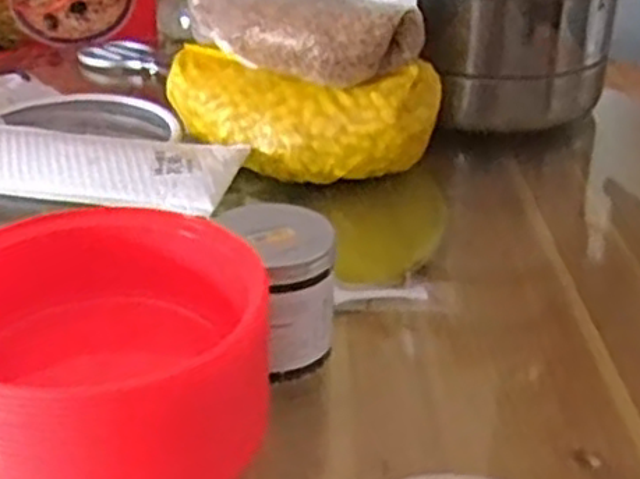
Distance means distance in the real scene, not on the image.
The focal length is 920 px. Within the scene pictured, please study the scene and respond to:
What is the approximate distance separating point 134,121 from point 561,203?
1.607 feet

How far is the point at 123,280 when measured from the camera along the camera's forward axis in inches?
18.74

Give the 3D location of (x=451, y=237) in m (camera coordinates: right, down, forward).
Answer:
(0.145, -0.003, 1.021)

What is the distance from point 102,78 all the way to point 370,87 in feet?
1.565

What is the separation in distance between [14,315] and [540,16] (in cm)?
70.1

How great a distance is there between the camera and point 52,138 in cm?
83.3

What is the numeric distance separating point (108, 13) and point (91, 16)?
25 mm

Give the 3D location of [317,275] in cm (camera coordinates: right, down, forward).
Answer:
(-0.2, 2.2, 58.3)

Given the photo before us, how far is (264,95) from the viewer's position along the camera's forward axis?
84.1cm

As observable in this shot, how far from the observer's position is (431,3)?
2.923ft

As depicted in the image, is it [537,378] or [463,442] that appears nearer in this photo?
[463,442]

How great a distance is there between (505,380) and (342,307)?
128 millimetres

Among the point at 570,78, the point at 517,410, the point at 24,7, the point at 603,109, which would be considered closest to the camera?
the point at 517,410

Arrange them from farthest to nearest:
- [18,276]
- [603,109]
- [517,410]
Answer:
[603,109]
[517,410]
[18,276]

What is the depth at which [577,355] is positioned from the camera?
673mm

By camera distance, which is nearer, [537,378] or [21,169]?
[537,378]

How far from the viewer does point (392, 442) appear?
587 mm

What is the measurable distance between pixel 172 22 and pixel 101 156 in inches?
14.15

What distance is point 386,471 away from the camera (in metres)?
0.565

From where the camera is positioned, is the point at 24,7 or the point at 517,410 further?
the point at 24,7

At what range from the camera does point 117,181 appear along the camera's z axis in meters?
0.789

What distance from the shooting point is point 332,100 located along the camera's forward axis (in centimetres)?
82.2

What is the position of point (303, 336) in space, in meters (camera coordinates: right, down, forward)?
(-0.011, 0.061, 0.584)
